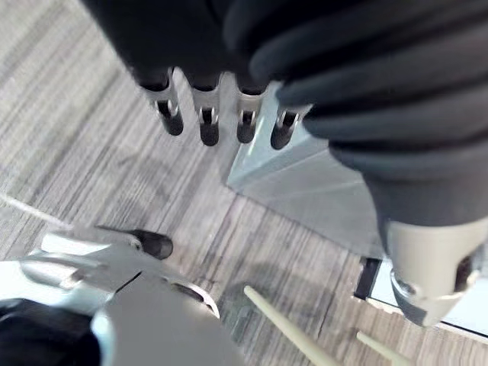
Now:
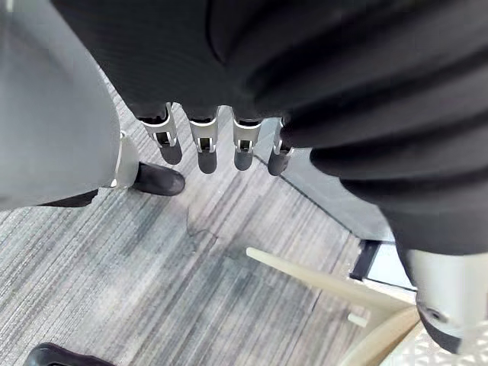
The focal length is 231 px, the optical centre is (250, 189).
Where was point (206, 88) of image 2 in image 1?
on the gripper
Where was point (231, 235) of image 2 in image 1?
[227, 277]
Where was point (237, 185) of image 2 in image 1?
[227, 227]
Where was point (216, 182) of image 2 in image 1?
[207, 227]
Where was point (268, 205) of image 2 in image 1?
[261, 240]
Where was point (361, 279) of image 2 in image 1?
[364, 298]
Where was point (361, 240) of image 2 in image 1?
[362, 257]
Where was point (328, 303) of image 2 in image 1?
[334, 325]
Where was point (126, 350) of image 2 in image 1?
out of view
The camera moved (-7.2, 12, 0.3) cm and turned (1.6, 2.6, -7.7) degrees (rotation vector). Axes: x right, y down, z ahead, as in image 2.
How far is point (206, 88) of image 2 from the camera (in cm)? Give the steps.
Match in image 1: it moves with the camera, so can't triangulate
Depth ≈ 7.4 cm
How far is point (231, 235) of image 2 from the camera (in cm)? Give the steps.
Match in image 1: (227, 277)
Lens distortion: small
Without the rotation = (227, 277) rotated by (-1.6, -2.6, 7.7) degrees = (204, 280)
Disparity in y = 280 − 235 = 45 px
Pixels from centre = 280 − 189 = 91 px
Depth = (focal length × move down − pixels from centre × move ahead) ÷ disparity = (231 × 12 − 91 × 0.3) ÷ 45 = (2772 − 27.3) ÷ 45 = 2744.7 ÷ 45 = 61.0 cm
